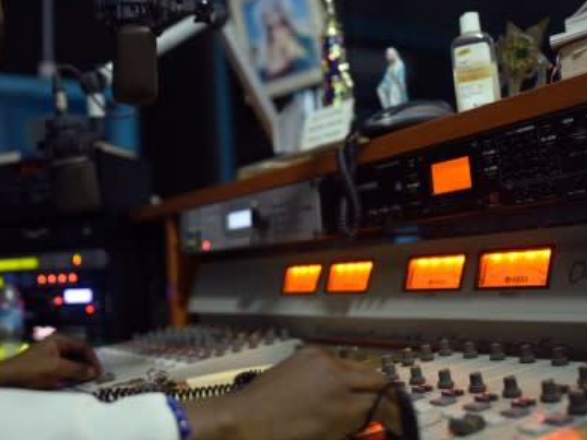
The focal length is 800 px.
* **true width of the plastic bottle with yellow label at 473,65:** 6.1 centimetres.
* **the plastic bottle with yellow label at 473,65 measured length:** 13.3 centimetres.
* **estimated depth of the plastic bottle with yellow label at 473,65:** 112.1 centimetres.
